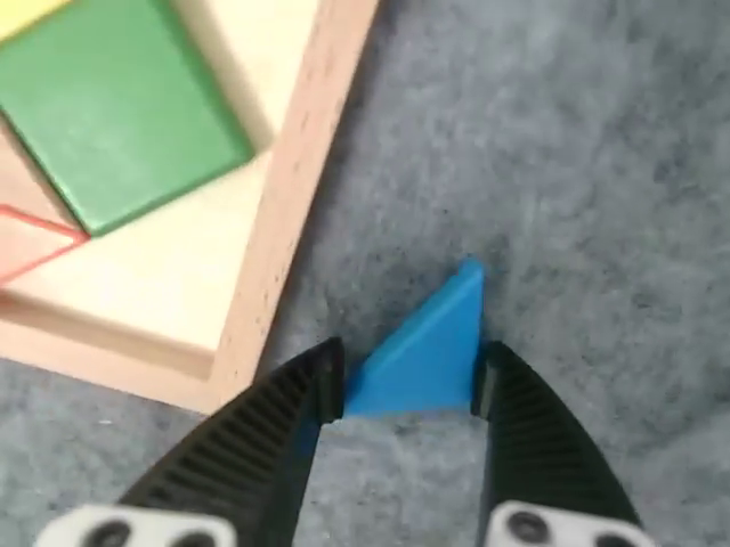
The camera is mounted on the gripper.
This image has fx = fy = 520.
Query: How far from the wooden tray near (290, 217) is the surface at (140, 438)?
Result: 7.1 centimetres.
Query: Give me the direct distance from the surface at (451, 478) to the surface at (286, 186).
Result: 8.6 centimetres.
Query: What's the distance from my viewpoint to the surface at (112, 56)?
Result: 8.8 centimetres.
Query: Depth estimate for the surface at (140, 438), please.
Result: 12.8 centimetres.
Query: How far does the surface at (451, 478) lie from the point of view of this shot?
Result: 13.3 centimetres.
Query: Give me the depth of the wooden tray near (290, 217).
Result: 10.1 centimetres.
